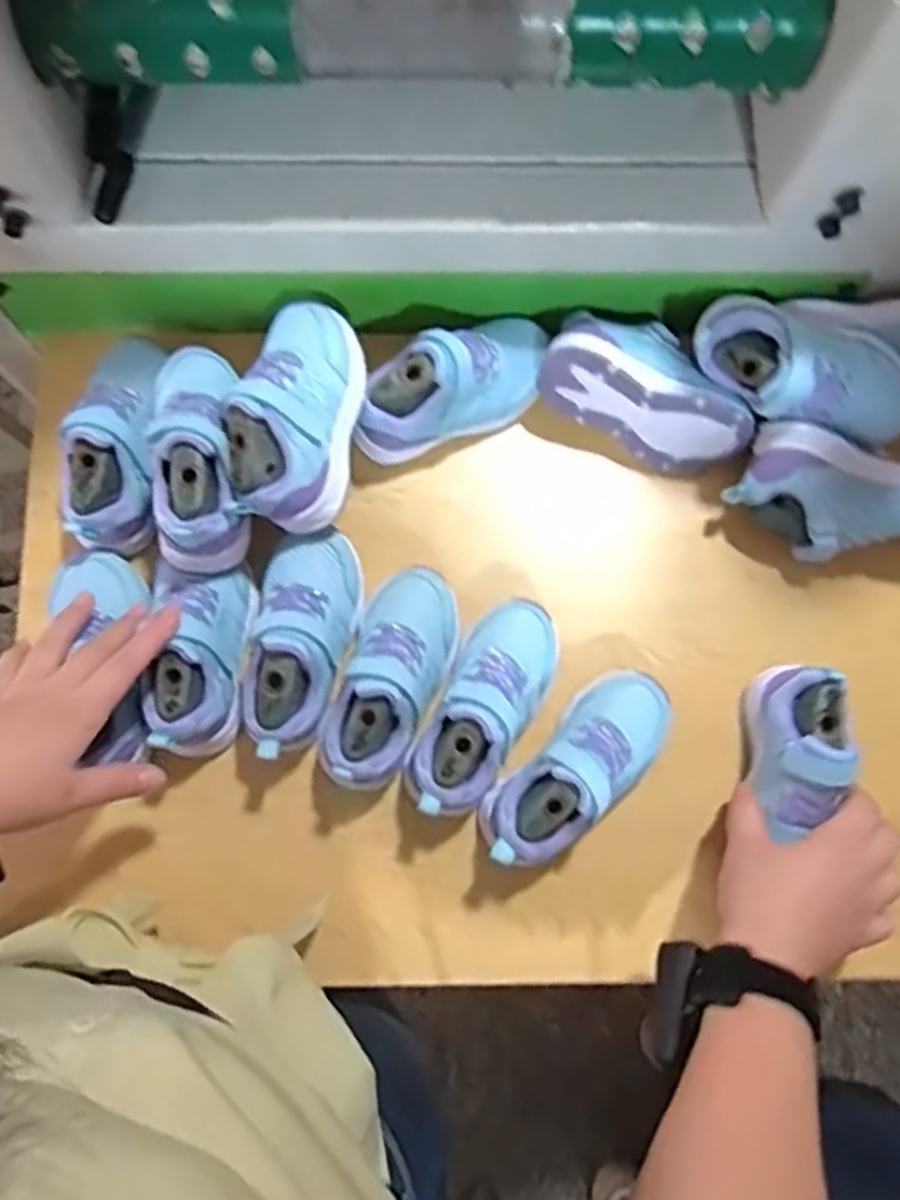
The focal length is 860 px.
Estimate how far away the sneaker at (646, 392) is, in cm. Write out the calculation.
Edge pixels: (557, 334), (745, 448)
Physical span across the view ≈ 15.9 cm
Span in the image = sqrt((745 - 557)^2 + (448 - 334)^2) = 220 px
Distance = focal length * physical span / span in the image = 860 * 15.9 / 220 = 62.2 cm
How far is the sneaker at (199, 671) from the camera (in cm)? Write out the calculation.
Edge pixels: (209, 576), (183, 758)
Physical span across the view ≈ 12.2 cm
Span in the image = sqrt((209 - 183)^2 + (758 - 576)^2) = 184 px
Distance = focal length * physical span / span in the image = 860 * 12.2 / 184 = 57.0 cm
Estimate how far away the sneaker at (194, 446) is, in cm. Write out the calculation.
Edge pixels: (186, 346), (207, 575)
Physical span across the view ≈ 15.0 cm
Span in the image = sqrt((207 - 186)^2 + (575 - 346)^2) = 230 px
Distance = focal length * physical span / span in the image = 860 * 15.0 / 230 = 56.1 cm
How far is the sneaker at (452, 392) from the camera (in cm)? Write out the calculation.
Edge pixels: (358, 418), (544, 353)
Physical span across the view ≈ 14.0 cm
Span in the image = sqrt((544 - 358)^2 + (418 - 353)^2) = 197 px
Distance = focal length * physical span / span in the image = 860 * 14.0 / 197 = 61.1 cm
